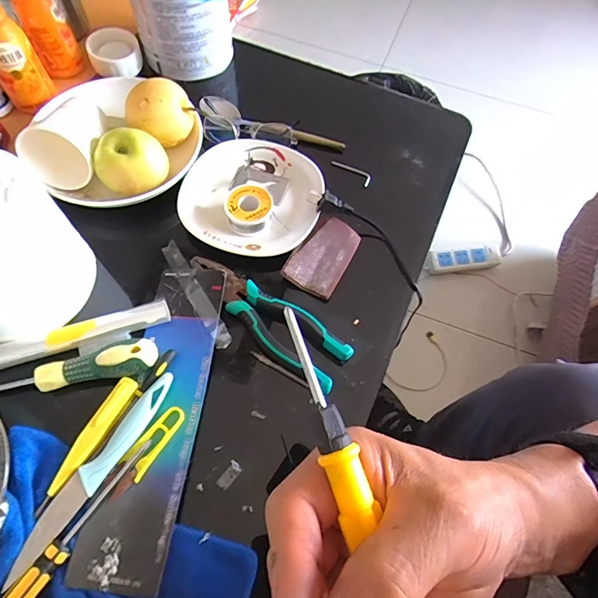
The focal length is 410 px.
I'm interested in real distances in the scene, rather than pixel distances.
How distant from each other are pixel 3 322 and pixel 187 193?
0.224 meters

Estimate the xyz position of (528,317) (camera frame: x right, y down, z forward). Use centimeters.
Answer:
(50.2, 4.0, 89.0)

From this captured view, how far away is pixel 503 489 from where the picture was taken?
18.2cm

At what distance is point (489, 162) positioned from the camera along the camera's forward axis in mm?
1542

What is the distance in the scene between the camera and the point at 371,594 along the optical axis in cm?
13.0

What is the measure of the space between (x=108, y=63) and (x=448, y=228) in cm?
98.0

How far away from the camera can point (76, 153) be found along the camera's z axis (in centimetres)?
42.0

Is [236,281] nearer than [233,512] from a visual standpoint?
No

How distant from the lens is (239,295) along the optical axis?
1.391 ft

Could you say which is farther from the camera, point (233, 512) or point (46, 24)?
point (46, 24)

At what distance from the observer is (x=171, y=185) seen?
1.543ft

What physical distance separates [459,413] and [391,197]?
0.286m

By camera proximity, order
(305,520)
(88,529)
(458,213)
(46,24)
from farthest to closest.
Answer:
(458,213) → (46,24) → (88,529) → (305,520)

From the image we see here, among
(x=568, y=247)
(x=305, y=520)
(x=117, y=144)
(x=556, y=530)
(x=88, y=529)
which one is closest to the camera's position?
(x=305, y=520)

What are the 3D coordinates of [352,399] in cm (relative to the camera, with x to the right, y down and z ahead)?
(5.3, 9.9, 40.2)

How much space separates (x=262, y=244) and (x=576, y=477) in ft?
1.116

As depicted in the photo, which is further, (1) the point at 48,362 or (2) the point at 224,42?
(2) the point at 224,42

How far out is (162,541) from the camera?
0.332m

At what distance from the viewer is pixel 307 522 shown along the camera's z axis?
0.506 feet

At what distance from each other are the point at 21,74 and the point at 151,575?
21.21 inches

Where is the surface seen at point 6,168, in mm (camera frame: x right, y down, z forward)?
(-243, -108, 337)

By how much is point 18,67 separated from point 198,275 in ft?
1.039

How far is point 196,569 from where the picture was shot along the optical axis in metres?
0.327
